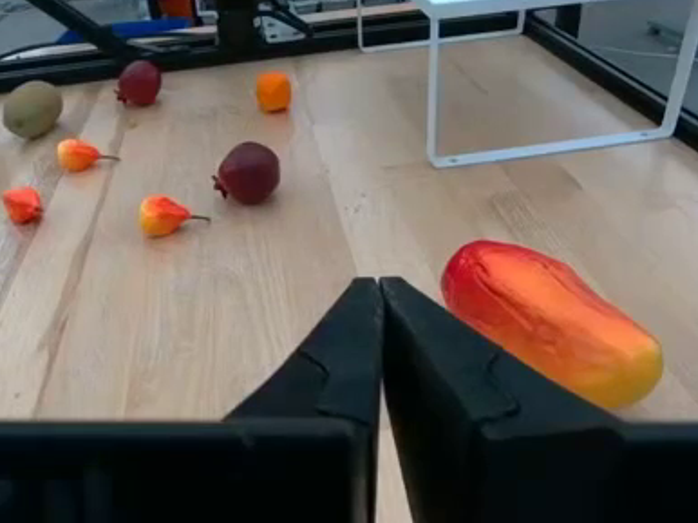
Question: Q: how far are the fingertips from the fruit at pixel (518, 294)?
Answer: 195mm.

